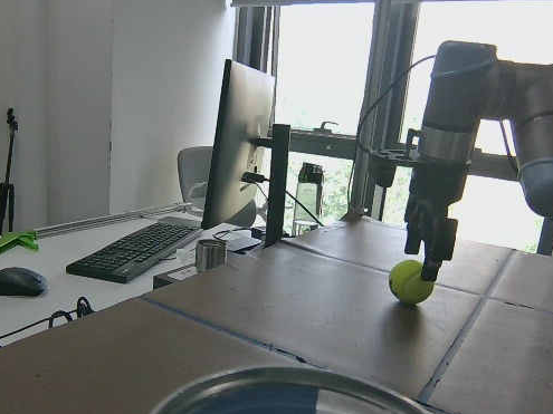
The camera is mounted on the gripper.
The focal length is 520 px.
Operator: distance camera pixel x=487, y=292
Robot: Around 893 mm
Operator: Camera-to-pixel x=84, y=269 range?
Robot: Around 1062 mm
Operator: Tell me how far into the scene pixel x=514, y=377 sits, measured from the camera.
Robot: Around 604 mm
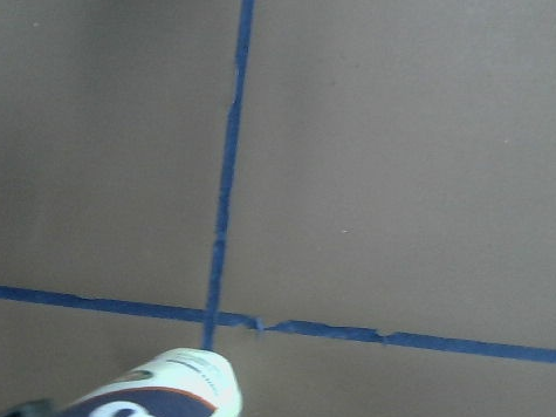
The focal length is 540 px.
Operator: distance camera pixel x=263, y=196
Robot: Around 416 mm
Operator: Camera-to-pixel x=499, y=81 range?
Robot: Around 404 mm
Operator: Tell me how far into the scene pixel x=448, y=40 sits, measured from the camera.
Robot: Around 412 mm
